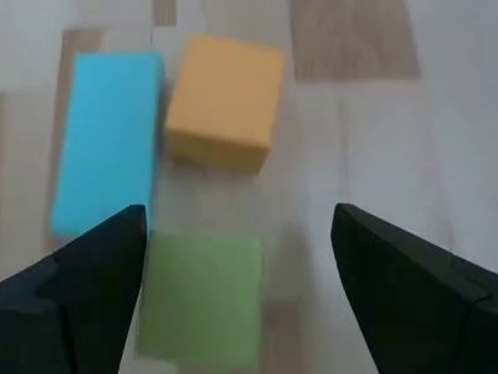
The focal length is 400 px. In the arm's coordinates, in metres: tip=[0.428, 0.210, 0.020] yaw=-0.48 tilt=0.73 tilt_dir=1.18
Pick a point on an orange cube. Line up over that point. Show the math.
Orange cube: pixel (224, 96)
Where the gripper would land: (242, 234)
Offset right in the image ≈ -0.004 m
Offset up in the image ≈ 0.033 m
Image right, in the arm's axes = (cos(yaw), sin(yaw)) = (cos(-0.48), sin(-0.48)) = (0.887, -0.462)
Image up, in the arm's axes = (-sin(yaw), cos(yaw)) = (0.462, 0.887)
Move = offset right × image right + offset up × image up = -0.004 × (0.887, -0.462) + 0.033 × (0.462, 0.887) = (0.012, 0.031) m
Goal = tip + move = (0.428, 0.210) + (0.012, 0.031) = (0.440, 0.241) m
Length of the move = √(0.012² + 0.031²) = 0.033 m
Lined up to begin with (within 0.02 m)? 0.033 ≥ 0.02, so no
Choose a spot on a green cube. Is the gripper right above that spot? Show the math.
Green cube: pixel (201, 298)
Where the gripper would land: (242, 234)
Offset right in the image ≈ -0.011 m
Offset up in the image ≈ -0.019 m
Image right, in the arm's axes = (cos(yaw), sin(yaw)) = (cos(-0.48), sin(-0.48)) = (0.887, -0.462)
Image up, in the arm's axes = (-sin(yaw), cos(yaw)) = (0.462, 0.887)
Move = offset right × image right + offset up × image up = -0.011 × (0.887, -0.462) + (-0.019) × (0.462, 0.887) = (-0.019, -0.012) m
Goal = tip + move = (0.428, 0.210) + (-0.019, -0.012) = (0.409, 0.198) m
Length of the move = √((-0.019)² + (-0.012)²) = 0.022 m
Lined up (within 0.02 m)? 0.022 ≥ 0.02, so no
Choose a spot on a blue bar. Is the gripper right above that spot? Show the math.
Blue bar: pixel (106, 136)
Where the gripper would land: (242, 234)
Offset right in the image ≈ -0.041 m
Offset up in the image ≈ 0.027 m
Image right, in the arm's axes = (cos(yaw), sin(yaw)) = (cos(-0.48), sin(-0.48)) = (0.887, -0.462)
Image up, in the arm's axes = (-sin(yaw), cos(yaw)) = (0.462, 0.887)
Move = offset right × image right + offset up × image up = -0.041 × (0.887, -0.462) + 0.027 × (0.462, 0.887) = (-0.024, 0.043) m
Goal = tip + move = (0.428, 0.210) + (-0.024, 0.043) = (0.404, 0.253) m
Length of the move = √((-0.024)² + 0.043²) = 0.049 m
Lined up (within 0.02 m)? 0.049 ≥ 0.02, so no
